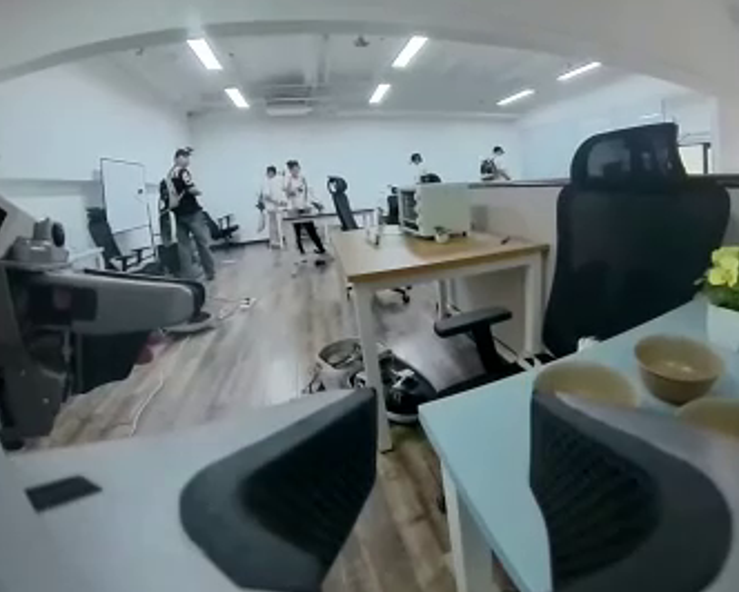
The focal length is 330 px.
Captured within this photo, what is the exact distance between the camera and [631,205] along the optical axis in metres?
0.66

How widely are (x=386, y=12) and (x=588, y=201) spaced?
1.97 m

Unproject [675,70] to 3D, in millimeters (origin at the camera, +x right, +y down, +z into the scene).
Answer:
(3270, -2407, 2139)

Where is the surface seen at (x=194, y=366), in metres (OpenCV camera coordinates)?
(-1.154, 0.479, 2.231)

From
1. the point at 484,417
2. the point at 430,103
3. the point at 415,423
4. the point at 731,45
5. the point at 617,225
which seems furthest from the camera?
the point at 430,103

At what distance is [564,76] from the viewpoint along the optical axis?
3948mm

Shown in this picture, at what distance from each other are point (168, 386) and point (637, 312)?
7.671 ft

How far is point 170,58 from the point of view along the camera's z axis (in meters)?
3.63

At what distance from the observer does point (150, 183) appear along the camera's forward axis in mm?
4453

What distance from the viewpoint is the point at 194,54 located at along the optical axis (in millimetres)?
3618

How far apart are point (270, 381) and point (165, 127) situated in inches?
193.43

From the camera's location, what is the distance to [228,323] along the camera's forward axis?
2913mm

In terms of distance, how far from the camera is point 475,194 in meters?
1.68

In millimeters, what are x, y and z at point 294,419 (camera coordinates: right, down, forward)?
(-18, 30, 83)

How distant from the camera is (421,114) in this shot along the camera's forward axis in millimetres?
5140

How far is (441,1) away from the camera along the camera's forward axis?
69.57 inches

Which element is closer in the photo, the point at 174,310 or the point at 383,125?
the point at 174,310

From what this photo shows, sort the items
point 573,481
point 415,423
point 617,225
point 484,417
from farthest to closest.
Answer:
point 415,423
point 617,225
point 484,417
point 573,481

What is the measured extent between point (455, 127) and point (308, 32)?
3.93m

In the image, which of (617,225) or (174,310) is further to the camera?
(617,225)

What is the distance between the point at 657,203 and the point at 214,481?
2.967ft

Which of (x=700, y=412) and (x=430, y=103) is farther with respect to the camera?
(x=430, y=103)

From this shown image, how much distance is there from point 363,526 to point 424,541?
197 mm
